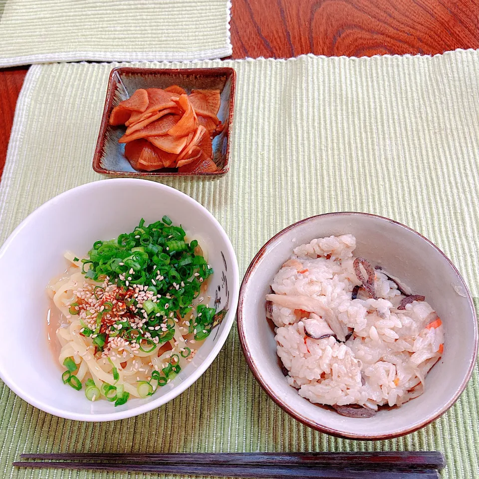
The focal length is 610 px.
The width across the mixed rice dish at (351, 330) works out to 9.6 cm.
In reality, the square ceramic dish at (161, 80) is 10.1 cm wide.
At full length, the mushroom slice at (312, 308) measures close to 4.6 cm.
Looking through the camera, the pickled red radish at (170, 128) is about 39.4 cm away.
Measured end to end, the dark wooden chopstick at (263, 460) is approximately 21.5 cm.
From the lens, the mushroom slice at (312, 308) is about 31.7 cm away.
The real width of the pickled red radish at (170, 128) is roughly 7.3 cm.
